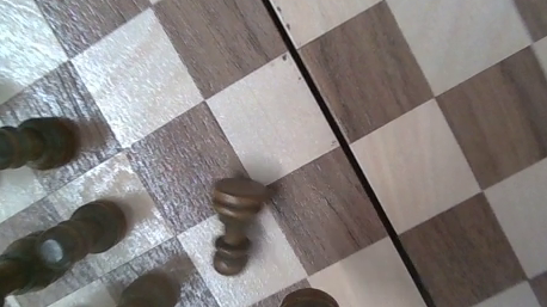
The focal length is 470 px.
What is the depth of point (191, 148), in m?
0.140
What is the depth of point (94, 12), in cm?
13.5
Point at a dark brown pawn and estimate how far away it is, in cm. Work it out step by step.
Position in the image: (238, 197)
Opposite edges: (240, 178), (240, 271)
Apparent span = 271 - 178 = 93 px
Actual span ≈ 2.8 cm
Depth = focal length × actual span / apparent span = 470 × 2.8 / 93 = 14.2 cm
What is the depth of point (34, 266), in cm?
13.5
